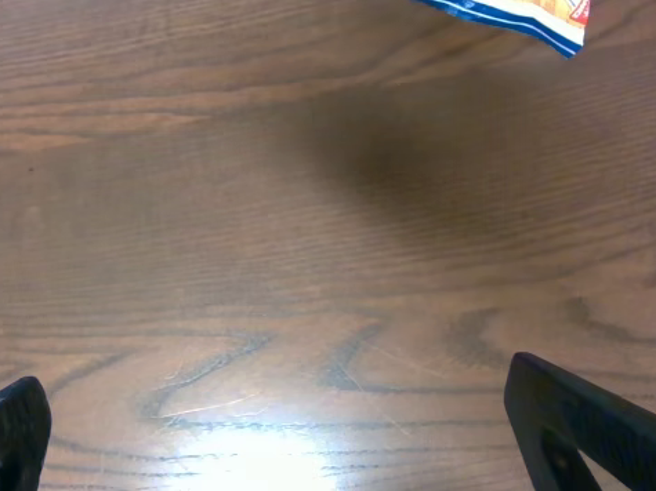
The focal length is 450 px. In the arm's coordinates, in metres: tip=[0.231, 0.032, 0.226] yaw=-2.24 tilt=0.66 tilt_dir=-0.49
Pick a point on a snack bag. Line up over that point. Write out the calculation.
Snack bag: pixel (548, 15)
Where the gripper would land: (310, 360)
Offset right in the image: about 0.174 m
Offset up in the image: about 0.240 m
Image right, in the arm's axes = (cos(yaw), sin(yaw)) = (cos(-2.24), sin(-2.24)) = (-0.620, -0.784)
Image up, in the arm's axes = (-sin(yaw), cos(yaw)) = (0.784, -0.620)
Move = offset right * image right + offset up * image up = 0.174 * (-0.620, -0.784) + 0.240 * (0.784, -0.620) = (0.080, -0.285) m
Goal = tip + move = (0.231, 0.032) + (0.080, -0.285) = (0.311, -0.253) m
Length of the move = sqrt(0.080^2 + (-0.285)^2) = 0.296 m
Lined up before the move (within 0.02 m)? 0.296 >= 0.02, so no
